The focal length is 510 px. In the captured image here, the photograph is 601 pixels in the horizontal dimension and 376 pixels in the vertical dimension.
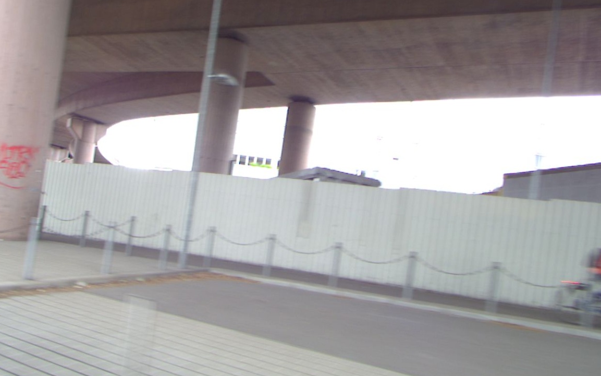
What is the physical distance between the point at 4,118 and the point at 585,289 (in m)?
13.3

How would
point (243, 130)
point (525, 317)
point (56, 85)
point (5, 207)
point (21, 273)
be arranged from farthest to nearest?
point (243, 130)
point (56, 85)
point (5, 207)
point (525, 317)
point (21, 273)

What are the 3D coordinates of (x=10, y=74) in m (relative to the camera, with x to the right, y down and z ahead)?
(-7.12, -2.68, 12.31)

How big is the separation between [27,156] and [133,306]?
294 inches

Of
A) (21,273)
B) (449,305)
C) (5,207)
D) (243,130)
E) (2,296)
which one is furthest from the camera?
(243,130)

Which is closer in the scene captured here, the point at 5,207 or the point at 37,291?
the point at 37,291

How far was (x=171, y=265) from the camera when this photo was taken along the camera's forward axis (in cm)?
1183

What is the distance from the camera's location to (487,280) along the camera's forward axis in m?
13.0

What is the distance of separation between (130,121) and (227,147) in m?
29.0

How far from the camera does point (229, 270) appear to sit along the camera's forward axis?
40.8 ft

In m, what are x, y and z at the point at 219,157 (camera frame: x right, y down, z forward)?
(-3.82, -1.33, 23.94)

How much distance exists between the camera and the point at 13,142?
12286mm

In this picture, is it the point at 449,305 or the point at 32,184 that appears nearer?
the point at 449,305

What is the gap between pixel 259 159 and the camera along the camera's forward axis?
217ft

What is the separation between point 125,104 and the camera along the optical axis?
141 ft

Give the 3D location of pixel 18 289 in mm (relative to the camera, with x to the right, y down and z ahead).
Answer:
(-3953, 1358, 6817)

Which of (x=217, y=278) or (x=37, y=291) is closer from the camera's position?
(x=37, y=291)

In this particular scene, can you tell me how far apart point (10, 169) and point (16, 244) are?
69.8 inches

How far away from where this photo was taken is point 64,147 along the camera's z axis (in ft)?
251

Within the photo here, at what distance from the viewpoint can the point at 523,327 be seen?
29.9 feet

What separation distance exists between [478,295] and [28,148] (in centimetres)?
1181

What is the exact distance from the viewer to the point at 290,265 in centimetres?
1469

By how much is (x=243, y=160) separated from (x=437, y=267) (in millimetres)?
60447
